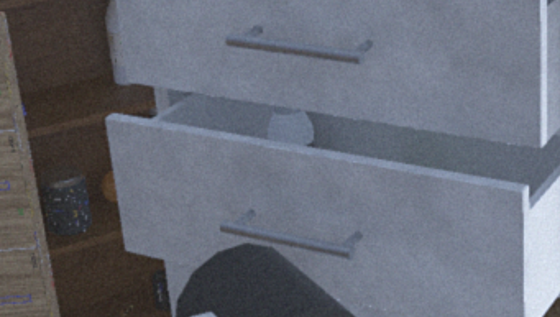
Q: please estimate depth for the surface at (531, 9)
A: About 0.99 meters.
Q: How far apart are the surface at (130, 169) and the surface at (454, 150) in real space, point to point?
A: Estimated: 0.30 meters.
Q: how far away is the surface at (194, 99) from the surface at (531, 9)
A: Just about 0.43 meters.
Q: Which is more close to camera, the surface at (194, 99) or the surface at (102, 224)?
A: The surface at (194, 99) is closer.
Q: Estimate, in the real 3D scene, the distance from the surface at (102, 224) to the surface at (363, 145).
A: About 1.58 meters apart.
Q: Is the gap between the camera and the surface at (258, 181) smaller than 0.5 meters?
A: nope
